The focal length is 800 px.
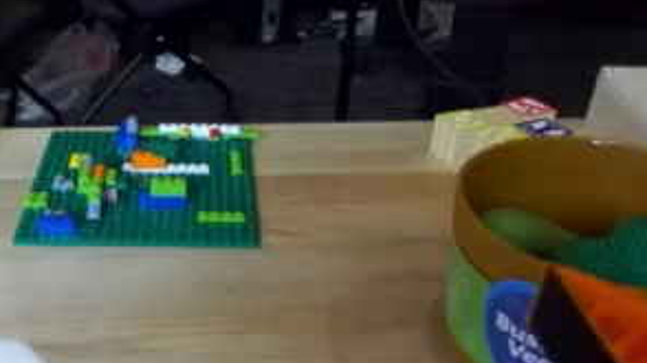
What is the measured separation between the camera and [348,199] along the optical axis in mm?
591

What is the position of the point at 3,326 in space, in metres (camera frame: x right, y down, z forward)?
(-0.179, 0.081, 0.424)

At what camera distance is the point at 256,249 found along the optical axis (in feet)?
1.707

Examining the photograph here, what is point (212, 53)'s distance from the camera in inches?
124.38

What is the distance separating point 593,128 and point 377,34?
2.451 m

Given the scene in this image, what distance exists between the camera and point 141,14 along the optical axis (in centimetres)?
225.3

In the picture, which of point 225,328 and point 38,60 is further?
point 38,60

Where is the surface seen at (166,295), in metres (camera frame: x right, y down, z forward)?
(-0.093, 0.068, 0.465)

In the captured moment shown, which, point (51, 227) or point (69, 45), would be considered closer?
point (51, 227)

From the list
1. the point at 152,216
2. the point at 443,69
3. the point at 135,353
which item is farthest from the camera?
the point at 443,69

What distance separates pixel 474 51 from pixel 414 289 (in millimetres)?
1252

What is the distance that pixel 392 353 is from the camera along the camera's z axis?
1.467 feet

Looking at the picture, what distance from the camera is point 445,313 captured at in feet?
1.590

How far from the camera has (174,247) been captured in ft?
1.675

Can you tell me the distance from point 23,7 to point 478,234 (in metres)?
2.084

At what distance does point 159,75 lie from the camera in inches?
111.88

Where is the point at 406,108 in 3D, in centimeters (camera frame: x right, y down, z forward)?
(25.0, -22.6, 266.3)

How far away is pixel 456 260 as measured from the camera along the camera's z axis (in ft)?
1.376

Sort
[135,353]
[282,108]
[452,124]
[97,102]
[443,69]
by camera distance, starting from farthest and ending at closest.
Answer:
[282,108] > [97,102] > [443,69] > [452,124] > [135,353]

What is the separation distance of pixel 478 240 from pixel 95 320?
0.691 ft

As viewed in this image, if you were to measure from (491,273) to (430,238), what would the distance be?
0.168 meters

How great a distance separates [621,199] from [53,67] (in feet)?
7.421

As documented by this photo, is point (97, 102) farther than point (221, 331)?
Yes
